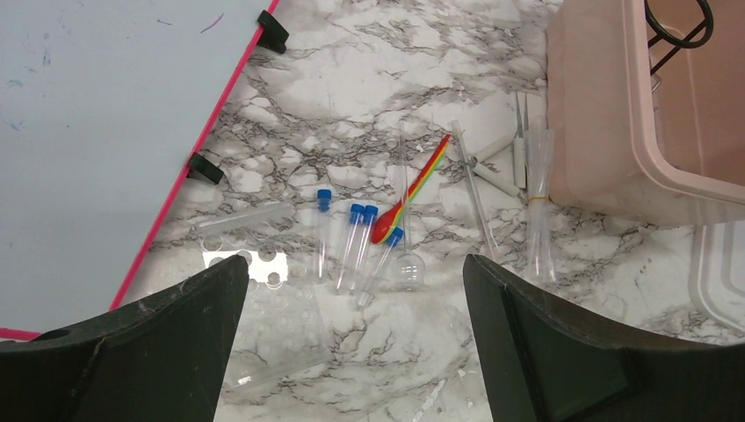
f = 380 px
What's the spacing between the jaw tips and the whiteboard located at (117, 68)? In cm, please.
approx. 23.9 centimetres

